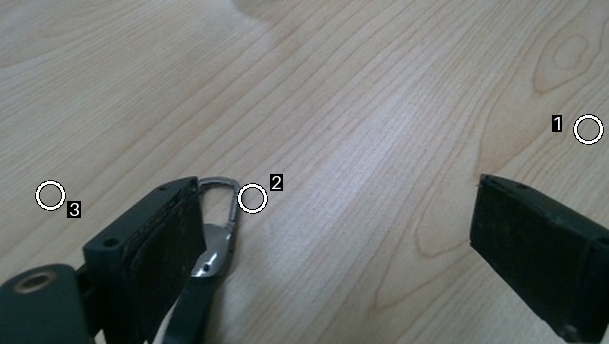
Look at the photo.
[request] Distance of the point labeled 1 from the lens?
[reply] 139 millimetres
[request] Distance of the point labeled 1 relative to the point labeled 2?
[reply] 154 millimetres
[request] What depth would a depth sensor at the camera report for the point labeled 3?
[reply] 144 millimetres
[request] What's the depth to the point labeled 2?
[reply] 138 millimetres
